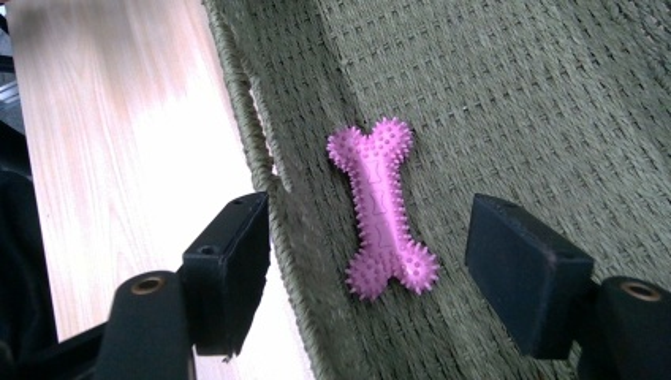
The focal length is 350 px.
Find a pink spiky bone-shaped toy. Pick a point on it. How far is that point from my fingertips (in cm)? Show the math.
Where the fingertips would meet: pixel (362, 209), depth ≈ 11.2 cm
Pink spiky bone-shaped toy: pixel (383, 211), depth ≈ 21.8 cm
Ahead = object depth − fingertip depth = 21.8 − 11.2 = 10.6 cm
Right of the fingertips ≈ 2.2 cm
Down from the fingertips ≈ 0.7 cm
Straight-line distance = √(ahead² + right² + down²) = √(10.6² + 2.2² + 0.7²) = 10.8 cm
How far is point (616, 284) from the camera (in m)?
0.065
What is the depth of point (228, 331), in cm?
7.2
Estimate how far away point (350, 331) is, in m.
0.209
